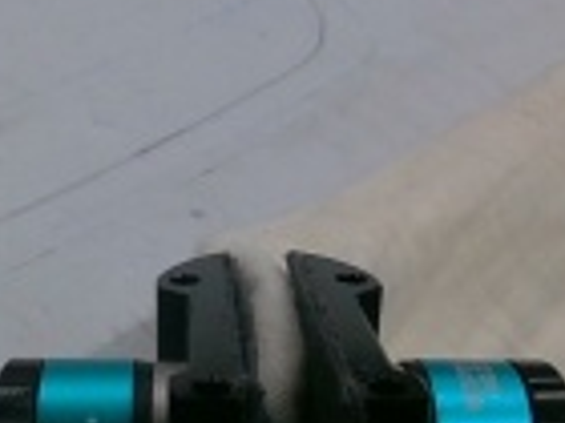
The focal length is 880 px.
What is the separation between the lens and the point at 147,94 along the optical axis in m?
0.190

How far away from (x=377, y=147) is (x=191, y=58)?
46mm

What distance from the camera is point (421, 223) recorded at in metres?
0.183

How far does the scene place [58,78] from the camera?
0.186 metres

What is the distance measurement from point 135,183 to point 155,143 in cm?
1.3

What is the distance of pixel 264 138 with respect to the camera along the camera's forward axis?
0.190 m

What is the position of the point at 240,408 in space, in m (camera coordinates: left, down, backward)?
(0.004, 0.018, -0.079)

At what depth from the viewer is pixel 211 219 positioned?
0.170 m

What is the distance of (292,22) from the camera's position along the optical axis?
22.2 cm

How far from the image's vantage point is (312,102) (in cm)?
20.3

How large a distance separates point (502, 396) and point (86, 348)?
0.261 ft

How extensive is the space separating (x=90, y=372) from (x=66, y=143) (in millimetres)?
98

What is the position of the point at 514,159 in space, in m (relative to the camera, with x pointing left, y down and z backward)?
(-0.051, -0.011, -0.205)

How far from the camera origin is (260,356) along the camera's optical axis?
0.319 feet

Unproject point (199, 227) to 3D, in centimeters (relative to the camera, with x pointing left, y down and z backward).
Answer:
(1.6, 0.3, -16.8)

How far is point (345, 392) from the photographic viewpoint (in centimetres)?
8.2
